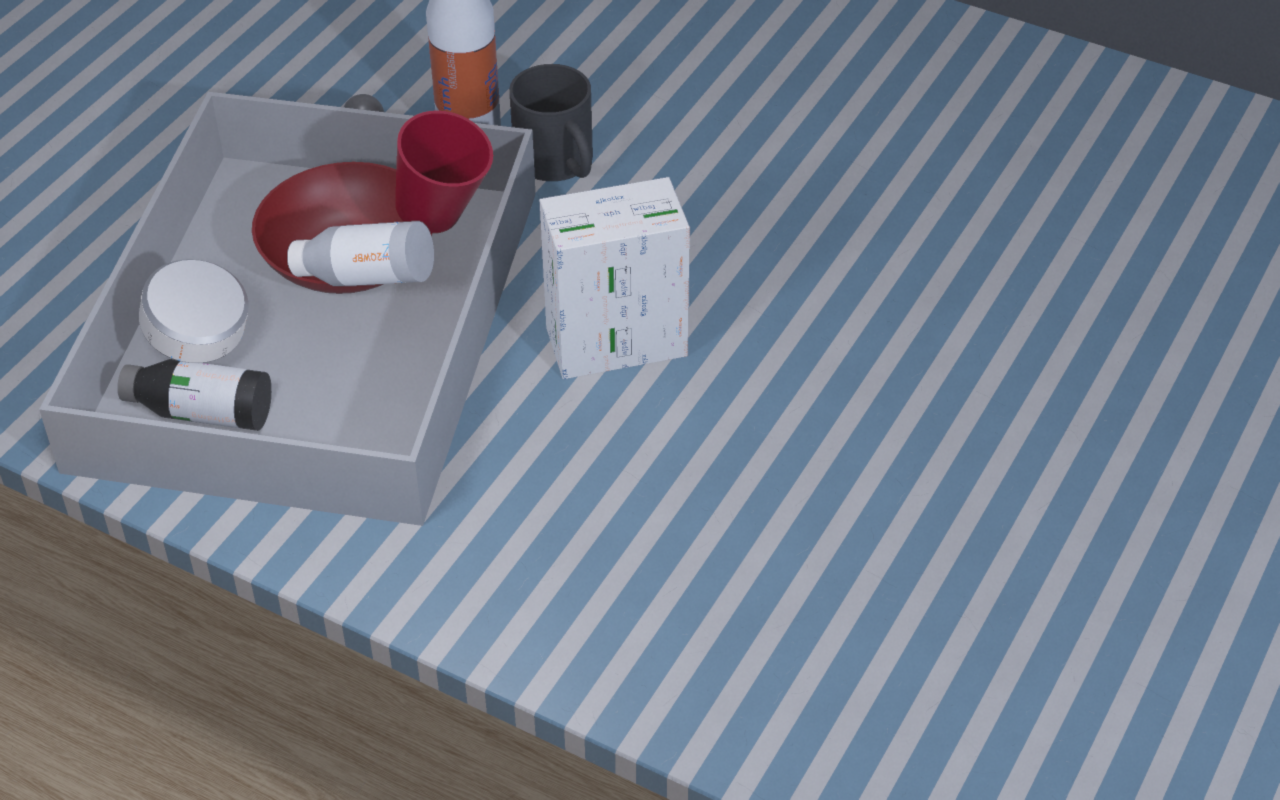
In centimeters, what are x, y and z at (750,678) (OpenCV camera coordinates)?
(8.1, 20.4, 151.7)

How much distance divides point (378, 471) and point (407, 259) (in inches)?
7.69

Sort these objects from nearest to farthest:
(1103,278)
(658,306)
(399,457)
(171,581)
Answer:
(399,457) → (658,306) → (1103,278) → (171,581)

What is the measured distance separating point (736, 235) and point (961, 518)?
0.369 metres

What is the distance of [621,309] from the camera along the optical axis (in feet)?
5.529

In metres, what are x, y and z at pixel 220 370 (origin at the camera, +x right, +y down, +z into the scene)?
(-0.337, -0.024, 1.666)

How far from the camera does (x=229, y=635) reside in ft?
8.242

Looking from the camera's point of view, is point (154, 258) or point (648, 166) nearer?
point (154, 258)

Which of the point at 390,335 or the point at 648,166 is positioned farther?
the point at 648,166

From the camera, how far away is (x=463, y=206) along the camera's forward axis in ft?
5.776

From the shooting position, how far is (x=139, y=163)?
1921 millimetres

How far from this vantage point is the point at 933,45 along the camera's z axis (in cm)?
203.8

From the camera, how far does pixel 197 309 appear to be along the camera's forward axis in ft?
5.471

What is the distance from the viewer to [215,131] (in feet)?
6.204

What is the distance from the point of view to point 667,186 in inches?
65.83

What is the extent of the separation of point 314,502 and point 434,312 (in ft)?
0.766

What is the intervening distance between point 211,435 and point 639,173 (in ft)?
1.690
